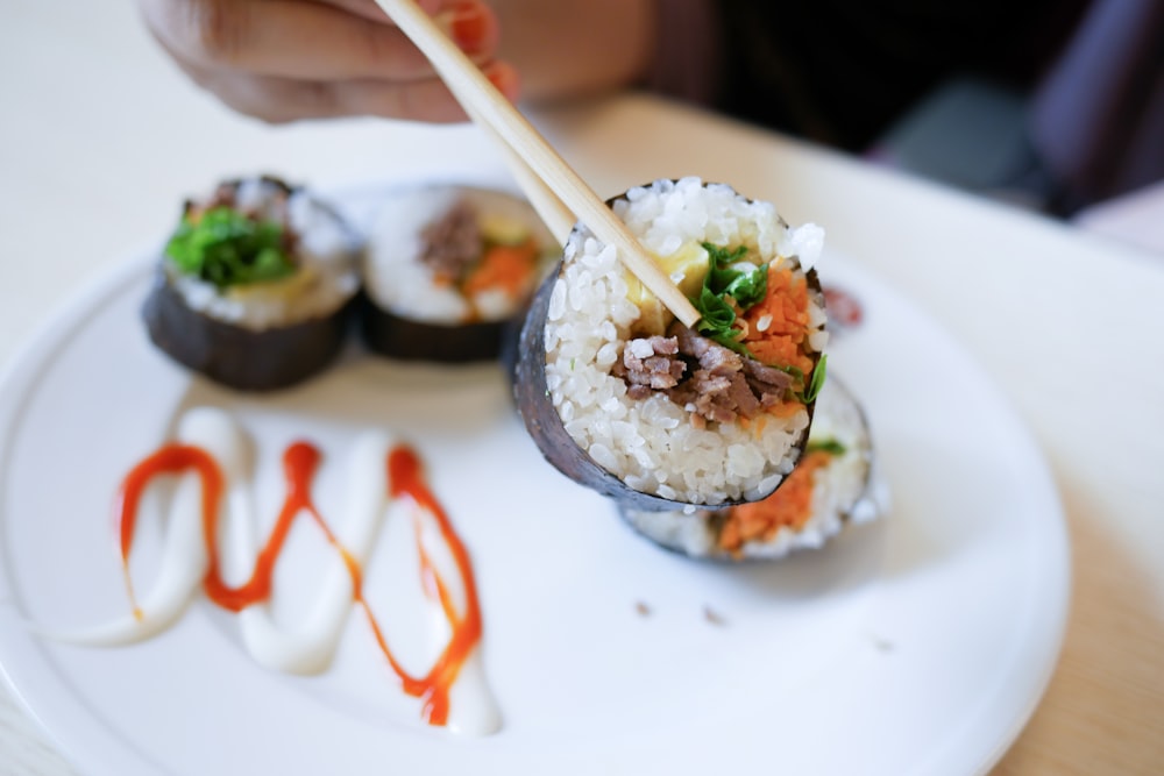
Input: What does the seaweed wrap seen at <672, 371> measure across?
Output: 0.05 meters
Input: Teleop here, how wide is the rice seen at <609, 322> so I can set the jaws?
Output: 0.04 meters
Input: From this vantage point, how far off is the white mayonnaise drizzle seen at <245, 550>?
Output: 0.25 meters
Input: How far are the sauce swirl seen at <275, 542> and the shredded beef seen at <701, 375> from each other?
Output: 0.09 meters
